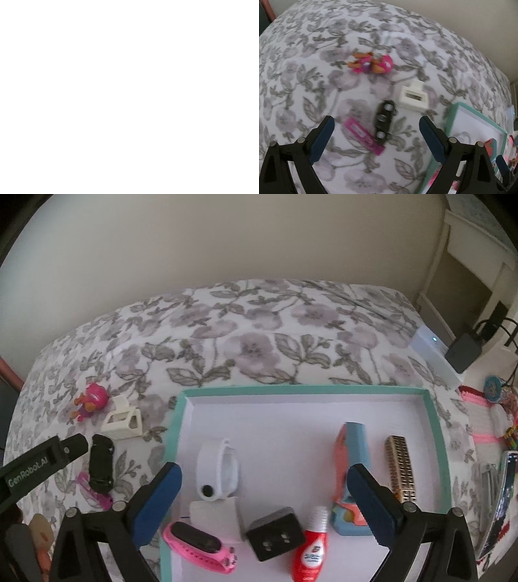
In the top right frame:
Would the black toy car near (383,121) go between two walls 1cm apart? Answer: No
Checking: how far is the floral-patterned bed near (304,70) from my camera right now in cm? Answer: 22.3
